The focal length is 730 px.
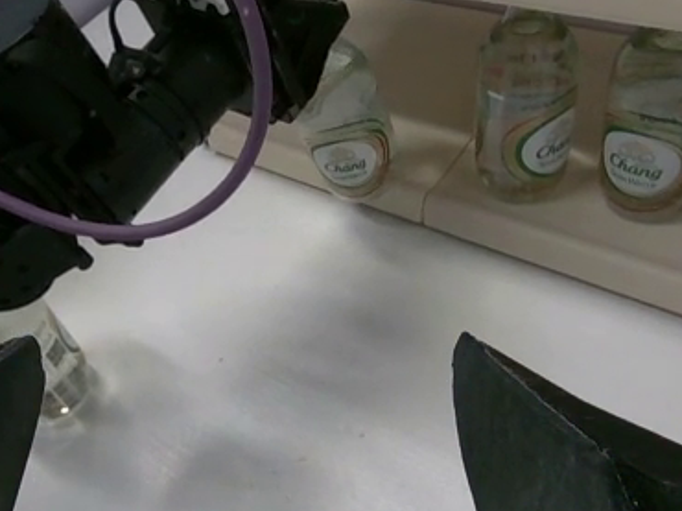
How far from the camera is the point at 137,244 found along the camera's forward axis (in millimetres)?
366

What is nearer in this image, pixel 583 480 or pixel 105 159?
pixel 583 480

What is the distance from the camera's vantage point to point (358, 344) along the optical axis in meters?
0.520

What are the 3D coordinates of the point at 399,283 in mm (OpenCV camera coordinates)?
(42, 21, 549)

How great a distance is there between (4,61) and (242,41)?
0.121 metres

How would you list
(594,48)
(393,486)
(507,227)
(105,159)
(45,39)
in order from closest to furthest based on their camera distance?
(45,39), (105,159), (393,486), (507,227), (594,48)

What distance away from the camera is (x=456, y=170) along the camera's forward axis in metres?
0.579

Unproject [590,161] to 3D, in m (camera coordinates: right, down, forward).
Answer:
(0.183, -0.069, 0.555)

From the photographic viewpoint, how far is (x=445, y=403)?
0.479 meters

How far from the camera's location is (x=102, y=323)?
57.4 cm

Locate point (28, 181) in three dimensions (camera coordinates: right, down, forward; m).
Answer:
(-0.145, -0.034, 0.325)

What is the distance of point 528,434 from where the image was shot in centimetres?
10.7

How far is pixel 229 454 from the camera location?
1.572 ft

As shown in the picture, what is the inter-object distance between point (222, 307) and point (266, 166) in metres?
0.153

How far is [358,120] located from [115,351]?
0.257 m

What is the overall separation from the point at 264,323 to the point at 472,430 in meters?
0.419

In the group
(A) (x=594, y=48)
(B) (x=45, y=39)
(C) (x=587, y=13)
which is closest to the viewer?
(B) (x=45, y=39)

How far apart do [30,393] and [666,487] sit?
0.113 m

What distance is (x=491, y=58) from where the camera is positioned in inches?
18.87

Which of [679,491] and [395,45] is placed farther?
[395,45]

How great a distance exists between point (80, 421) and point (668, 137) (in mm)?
438

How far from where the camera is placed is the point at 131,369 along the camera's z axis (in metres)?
0.539

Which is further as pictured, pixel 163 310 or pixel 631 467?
pixel 163 310
